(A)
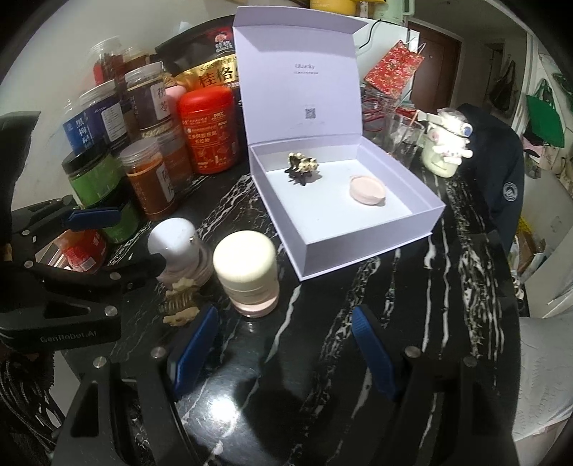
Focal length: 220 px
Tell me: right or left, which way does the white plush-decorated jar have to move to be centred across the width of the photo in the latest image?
left

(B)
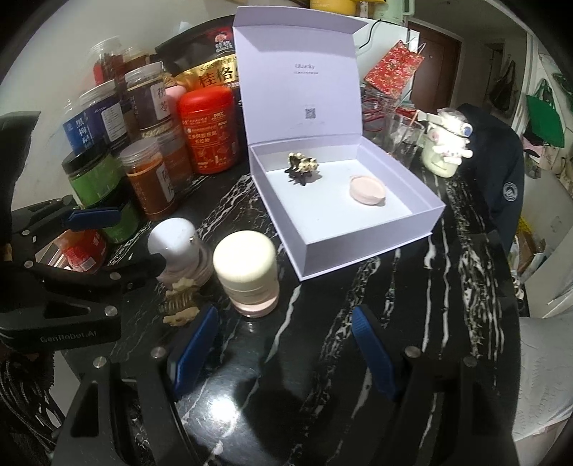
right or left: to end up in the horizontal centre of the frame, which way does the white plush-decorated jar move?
left

